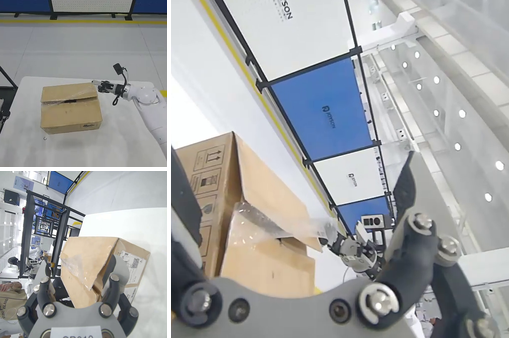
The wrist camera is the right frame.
Query: Can you tell if pixel 291,164 is closer to the camera than the box at 265,264?
Result: no
Query: Can you tell if pixel 316,196 is closer to the camera than pixel 297,124?
Result: no
Query: Can you tell if pixel 185,168 is closer to the camera than pixel 325,307?
Result: no
Query: Can you tell if pixel 483,212 is closer to the camera than pixel 217,263?
Result: no
Query: Pixel 297,124 from the box at 265,264, distance? Reply in plain English.
Result: approx 2.87 meters
Query: distance pixel 325,307 and pixel 483,212
Reply in plain English.
Result: About 8.99 meters.
